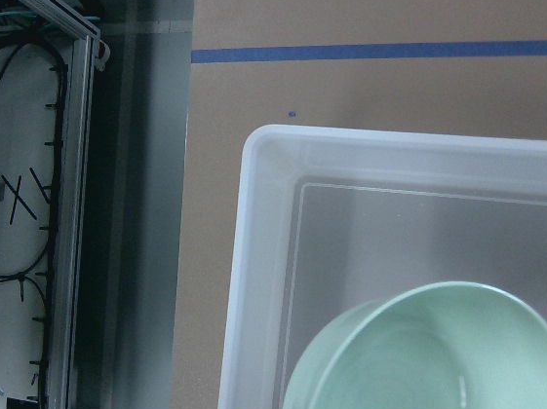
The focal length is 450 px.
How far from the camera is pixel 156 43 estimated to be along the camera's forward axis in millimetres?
1285

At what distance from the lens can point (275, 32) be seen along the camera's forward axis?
332 millimetres

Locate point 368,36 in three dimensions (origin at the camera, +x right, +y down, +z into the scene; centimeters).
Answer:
(6.6, -11.7, 32.0)

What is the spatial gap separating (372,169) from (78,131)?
1.08 meters

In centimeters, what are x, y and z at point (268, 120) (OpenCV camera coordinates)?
(-0.4, -6.1, 32.8)

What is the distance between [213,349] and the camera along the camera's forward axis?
0.32 meters

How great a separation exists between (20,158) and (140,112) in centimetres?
34.2

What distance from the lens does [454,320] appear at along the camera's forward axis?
23.5 cm

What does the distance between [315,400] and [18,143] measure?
1.28m

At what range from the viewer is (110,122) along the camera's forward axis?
1.28 m

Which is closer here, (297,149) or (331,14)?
(297,149)

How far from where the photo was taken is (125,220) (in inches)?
48.97

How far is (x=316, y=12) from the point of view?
0.33 m

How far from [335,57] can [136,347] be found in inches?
42.99

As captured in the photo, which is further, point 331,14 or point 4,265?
point 4,265

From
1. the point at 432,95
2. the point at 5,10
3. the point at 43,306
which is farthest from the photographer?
the point at 43,306

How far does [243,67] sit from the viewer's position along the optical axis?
0.33m

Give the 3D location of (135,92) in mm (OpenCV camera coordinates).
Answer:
(-391, -315, 1279)

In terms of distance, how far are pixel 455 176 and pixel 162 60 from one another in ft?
3.78

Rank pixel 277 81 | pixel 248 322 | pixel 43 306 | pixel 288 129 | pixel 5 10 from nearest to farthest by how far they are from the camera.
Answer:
pixel 288 129, pixel 248 322, pixel 277 81, pixel 5 10, pixel 43 306

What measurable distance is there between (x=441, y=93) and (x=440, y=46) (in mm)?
33

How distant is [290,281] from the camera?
0.32m

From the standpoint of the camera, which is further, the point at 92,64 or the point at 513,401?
the point at 92,64
